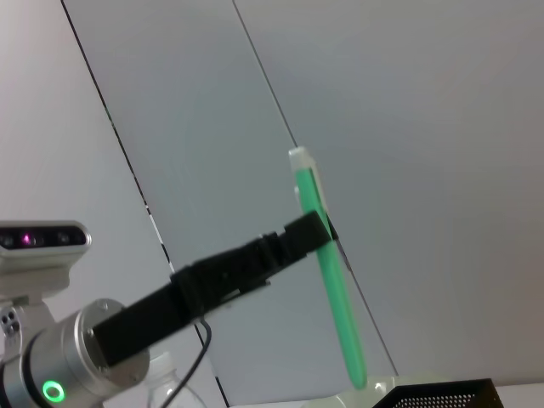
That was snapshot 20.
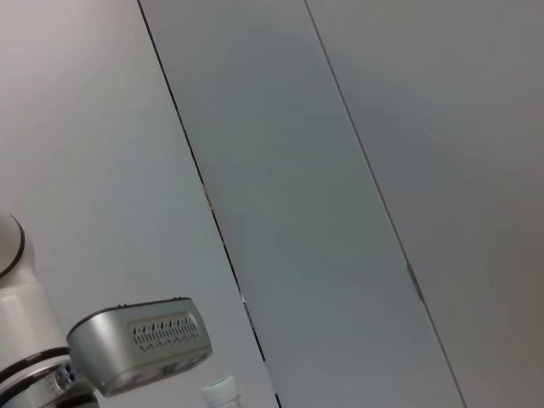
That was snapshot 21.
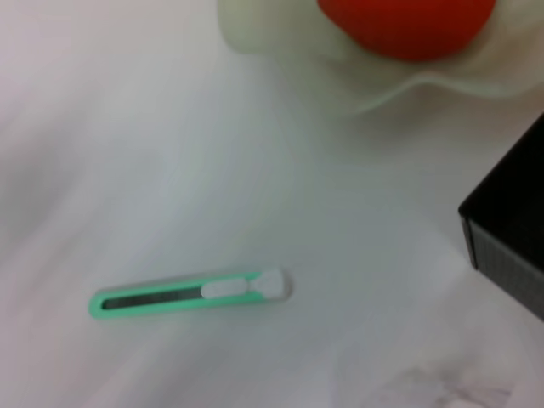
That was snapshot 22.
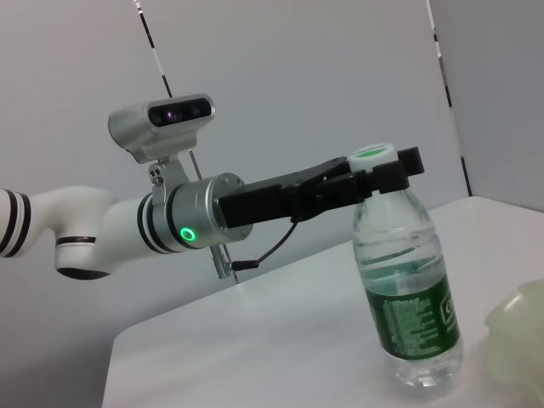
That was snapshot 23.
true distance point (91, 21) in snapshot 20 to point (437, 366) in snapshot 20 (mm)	808
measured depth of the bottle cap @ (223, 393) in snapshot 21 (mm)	474
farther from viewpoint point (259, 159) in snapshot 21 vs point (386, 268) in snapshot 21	point (259, 159) in snapshot 21
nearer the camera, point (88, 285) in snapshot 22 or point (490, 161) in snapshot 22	point (490, 161) in snapshot 22
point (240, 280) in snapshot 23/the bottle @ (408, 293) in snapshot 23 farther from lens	point (240, 280) in snapshot 23
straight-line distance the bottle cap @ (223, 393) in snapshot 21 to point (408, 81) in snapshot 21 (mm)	382
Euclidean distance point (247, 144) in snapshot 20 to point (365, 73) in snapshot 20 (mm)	224
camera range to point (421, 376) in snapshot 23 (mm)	416
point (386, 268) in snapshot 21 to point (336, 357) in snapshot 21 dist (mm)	196
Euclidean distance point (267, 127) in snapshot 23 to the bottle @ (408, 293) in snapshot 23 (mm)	432
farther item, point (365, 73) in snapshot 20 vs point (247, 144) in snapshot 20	point (247, 144) in snapshot 20
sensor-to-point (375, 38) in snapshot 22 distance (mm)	257
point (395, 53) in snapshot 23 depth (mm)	772
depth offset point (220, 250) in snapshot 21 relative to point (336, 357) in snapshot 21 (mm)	181
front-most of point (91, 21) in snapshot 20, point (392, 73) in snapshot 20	point (392, 73) in snapshot 20
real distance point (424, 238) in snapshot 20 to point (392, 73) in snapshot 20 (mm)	185
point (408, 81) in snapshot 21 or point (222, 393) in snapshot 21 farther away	point (408, 81) in snapshot 21
